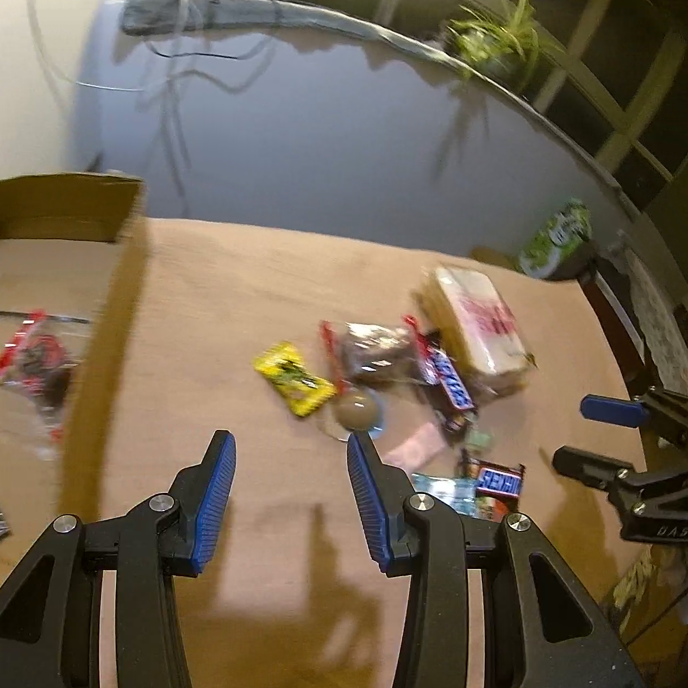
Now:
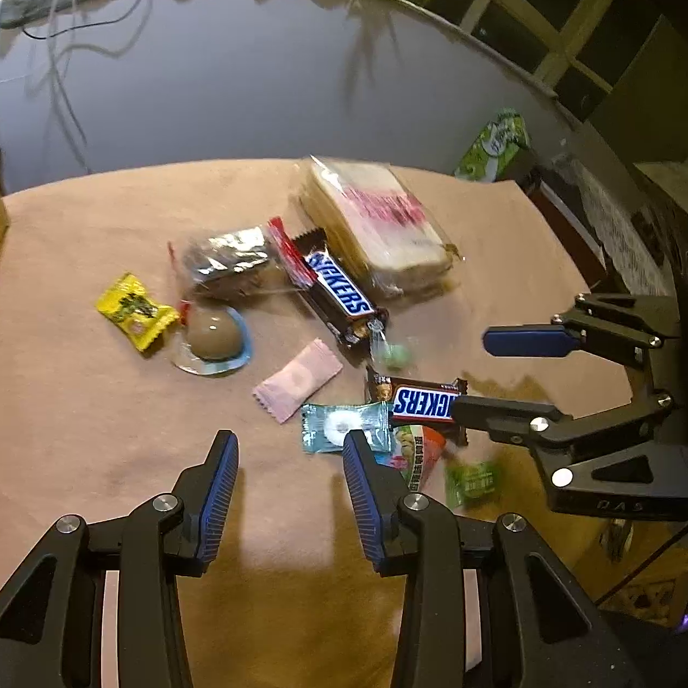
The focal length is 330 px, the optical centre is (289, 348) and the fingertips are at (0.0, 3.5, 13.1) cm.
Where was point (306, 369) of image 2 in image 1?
[419, 446]
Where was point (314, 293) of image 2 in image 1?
[435, 387]
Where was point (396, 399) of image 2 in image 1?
[480, 476]
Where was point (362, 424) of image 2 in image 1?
[455, 492]
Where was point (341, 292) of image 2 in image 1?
[451, 388]
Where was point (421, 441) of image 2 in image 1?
[492, 509]
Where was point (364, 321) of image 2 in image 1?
[463, 413]
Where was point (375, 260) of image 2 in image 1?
[480, 365]
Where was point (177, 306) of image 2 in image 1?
[334, 382]
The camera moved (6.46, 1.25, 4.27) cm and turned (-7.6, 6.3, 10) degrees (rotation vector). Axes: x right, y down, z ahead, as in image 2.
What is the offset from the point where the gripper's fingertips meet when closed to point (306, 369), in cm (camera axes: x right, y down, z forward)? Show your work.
Same point in image 1: (419, 446)
Lens distortion: too large to triangulate
Estimated depth ~ 18.1 cm
Right of the camera = (x - centre x) * depth / focal length = (306 - 289) * 18.1 / 330 = 0.9 cm
Down from the camera = (y - centre y) * depth / focal length = (369 - 348) * 18.1 / 330 = 1.2 cm
From the fingertips = (right, down, depth) - fingertips = (0.9, 1.2, 18.1) - (0.0, 3.5, 13.1) = (0.9, -2.3, 5.0) cm
Between the fingers? no
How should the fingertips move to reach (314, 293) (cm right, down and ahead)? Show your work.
Same point in image 1: (435, 387)
Lens distortion: too large to triangulate
Estimated depth ~ 19.0 cm
Right of the camera = (x - centre x) * depth / focal length = (314 - 289) * 19.0 / 330 = 1.4 cm
Down from the camera = (y - centre y) * depth / focal length = (293 - 348) * 19.0 / 330 = -3.2 cm
From the fingertips = (right, down, depth) - fingertips = (1.4, -3.2, 19.0) - (0.0, 3.5, 13.1) = (1.4, -6.7, 5.9) cm
Between the fingers? no
